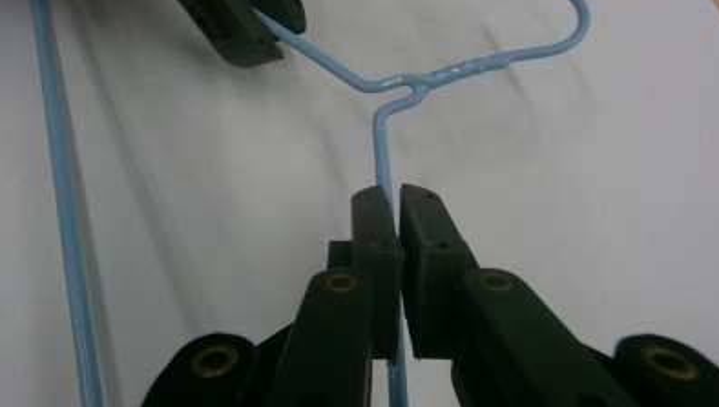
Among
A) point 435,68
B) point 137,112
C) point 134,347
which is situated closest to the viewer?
point 134,347

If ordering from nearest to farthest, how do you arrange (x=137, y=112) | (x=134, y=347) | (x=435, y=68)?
(x=134, y=347), (x=137, y=112), (x=435, y=68)

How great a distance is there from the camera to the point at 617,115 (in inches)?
7.63

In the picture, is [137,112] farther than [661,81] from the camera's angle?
No

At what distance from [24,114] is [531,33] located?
23.3 centimetres

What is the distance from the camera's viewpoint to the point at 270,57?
151mm

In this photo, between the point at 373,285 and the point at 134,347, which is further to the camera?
the point at 134,347

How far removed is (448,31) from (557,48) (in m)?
0.056

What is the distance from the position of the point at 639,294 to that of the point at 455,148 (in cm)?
9.6

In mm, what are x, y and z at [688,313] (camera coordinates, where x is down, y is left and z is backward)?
(45, -135, -163)

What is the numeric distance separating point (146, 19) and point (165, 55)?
0.071 ft

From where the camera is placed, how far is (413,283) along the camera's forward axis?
81 millimetres

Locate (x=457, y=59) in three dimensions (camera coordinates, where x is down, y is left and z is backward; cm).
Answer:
(-7.0, -4.7, -19.2)

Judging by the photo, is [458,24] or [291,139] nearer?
[291,139]

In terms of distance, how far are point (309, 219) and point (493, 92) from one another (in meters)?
0.107

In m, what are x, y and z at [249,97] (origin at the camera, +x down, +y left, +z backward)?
(-0.045, 0.047, -0.169)

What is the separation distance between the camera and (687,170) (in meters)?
0.188

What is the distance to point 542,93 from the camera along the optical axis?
19.2 centimetres

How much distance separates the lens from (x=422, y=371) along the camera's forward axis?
13.7cm

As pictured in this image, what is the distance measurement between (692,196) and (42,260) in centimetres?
27.0

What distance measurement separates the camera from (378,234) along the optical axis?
8.3 cm

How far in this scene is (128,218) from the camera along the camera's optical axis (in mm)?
145

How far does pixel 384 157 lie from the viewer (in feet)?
0.523
